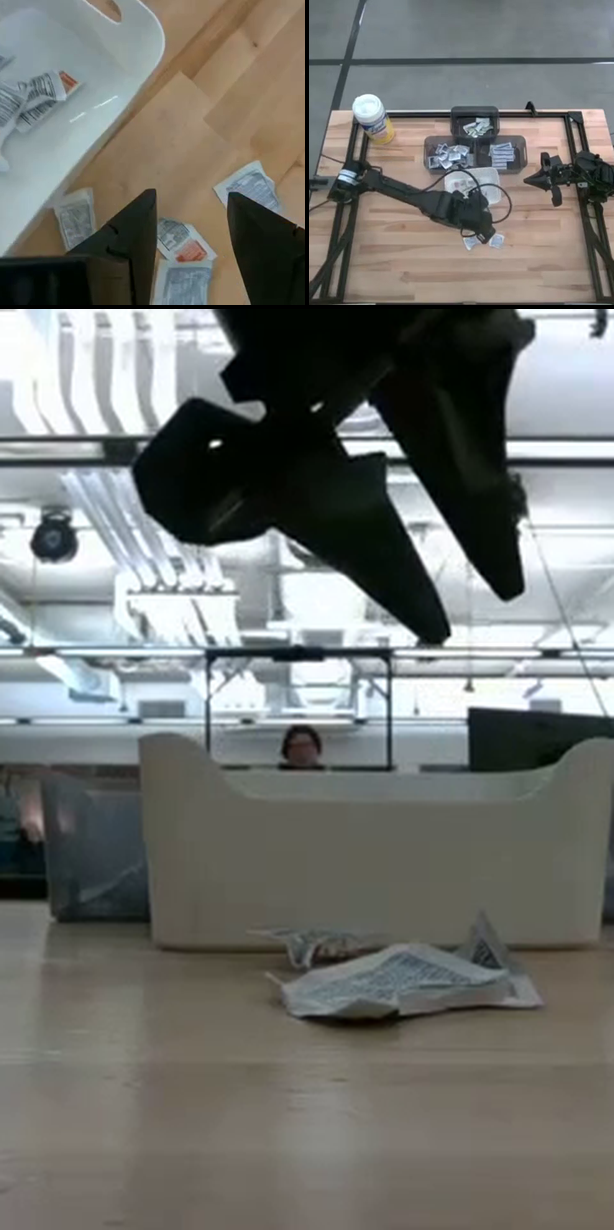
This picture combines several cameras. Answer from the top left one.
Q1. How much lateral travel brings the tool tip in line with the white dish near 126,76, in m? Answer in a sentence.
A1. Compared with the fingertips, the white dish near 126,76 sits off to the side by 0.046 m to the left.

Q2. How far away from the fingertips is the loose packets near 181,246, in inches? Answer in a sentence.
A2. Right now, the loose packets near 181,246 is 4.6 in from the gripper tips.

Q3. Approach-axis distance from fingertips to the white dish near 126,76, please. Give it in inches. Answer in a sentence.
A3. The remaining forward travel before the fingers are even with the white dish near 126,76 is 5.2 in.

